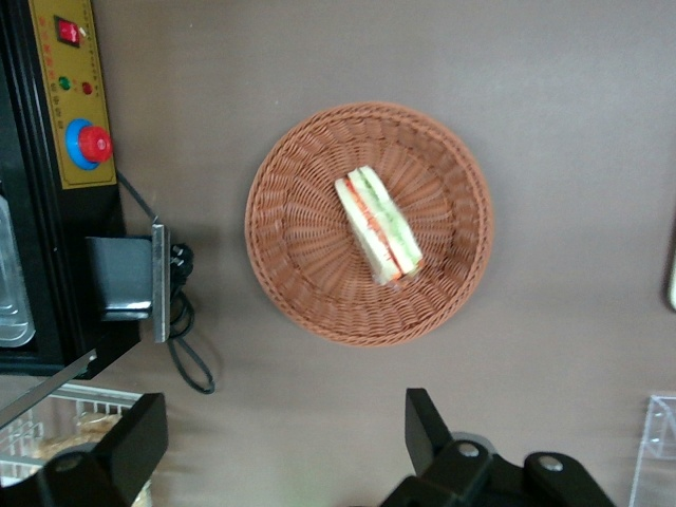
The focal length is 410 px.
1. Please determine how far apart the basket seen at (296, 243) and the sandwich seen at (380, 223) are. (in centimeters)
14.1 centimeters
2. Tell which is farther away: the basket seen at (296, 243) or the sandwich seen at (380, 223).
the basket
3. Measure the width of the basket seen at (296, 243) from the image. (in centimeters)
29.0 centimeters
